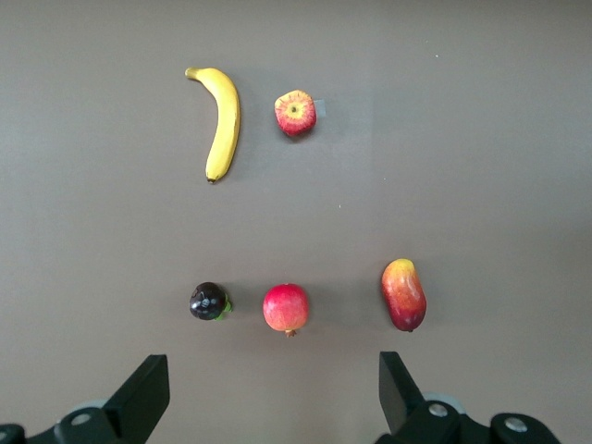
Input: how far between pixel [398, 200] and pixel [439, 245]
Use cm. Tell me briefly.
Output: A string stretched from pixel [398, 200] to pixel [439, 245] would measure 10.8cm.
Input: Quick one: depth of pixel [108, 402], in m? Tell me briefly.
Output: Measured from the camera, pixel [108, 402] is 0.116m away.
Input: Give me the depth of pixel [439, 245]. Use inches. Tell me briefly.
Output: The range from the camera to pixel [439, 245] is 24.4in.
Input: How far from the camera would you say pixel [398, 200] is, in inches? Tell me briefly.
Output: Pixel [398, 200] lies at roughly 24.1in from the camera.
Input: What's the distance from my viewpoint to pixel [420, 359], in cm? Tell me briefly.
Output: The estimated depth of pixel [420, 359] from the camera is 63.8cm.
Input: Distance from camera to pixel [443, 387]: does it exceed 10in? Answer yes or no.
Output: Yes
